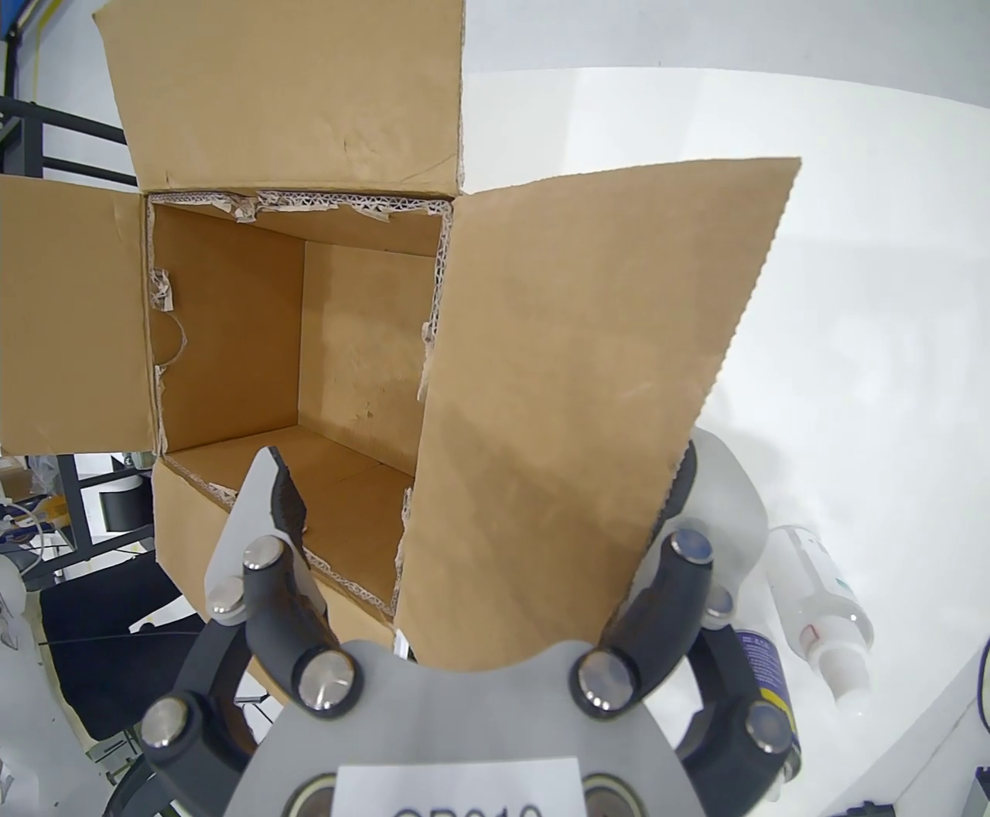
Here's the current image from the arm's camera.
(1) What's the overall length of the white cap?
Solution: Approx. 2.7 centimetres
